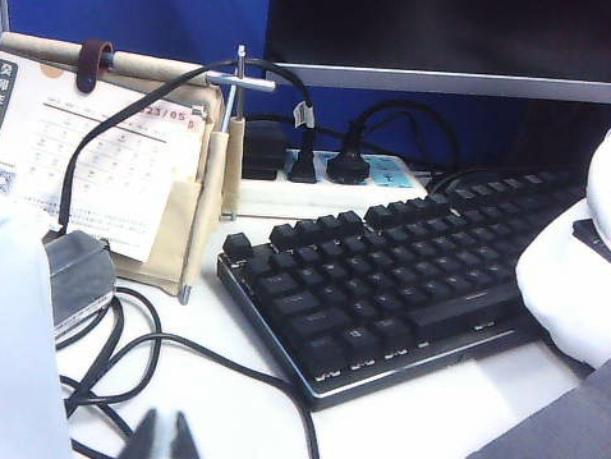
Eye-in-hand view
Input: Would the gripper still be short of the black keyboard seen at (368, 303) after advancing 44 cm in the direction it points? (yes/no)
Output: No
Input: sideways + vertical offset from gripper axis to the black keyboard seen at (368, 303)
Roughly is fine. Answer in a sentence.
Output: Move 10 cm to the right and 17 cm down.
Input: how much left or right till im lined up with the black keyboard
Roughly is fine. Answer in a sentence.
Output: I'd say 10 cm to the right.
